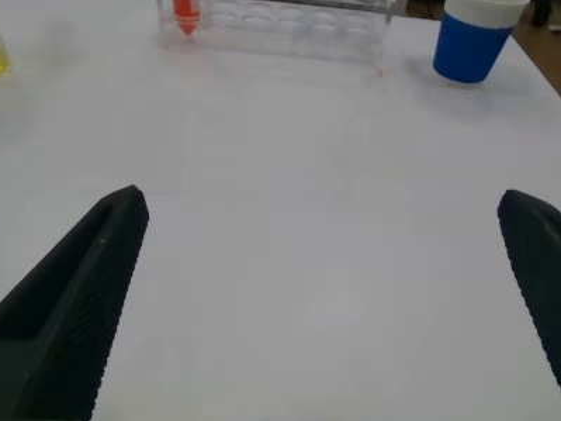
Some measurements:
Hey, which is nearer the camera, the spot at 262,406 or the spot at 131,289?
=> the spot at 262,406
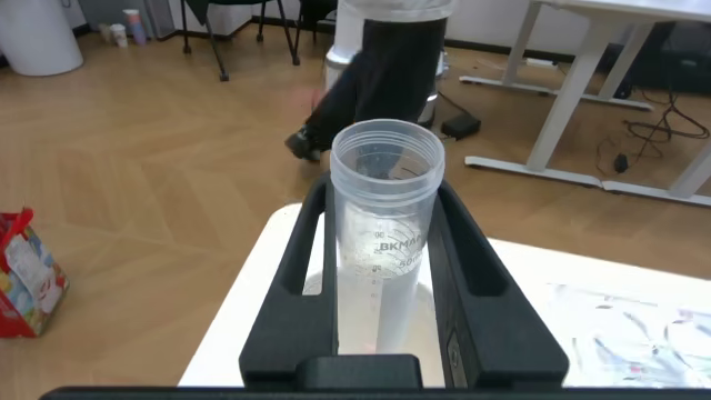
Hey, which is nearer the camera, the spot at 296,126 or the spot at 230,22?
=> the spot at 296,126
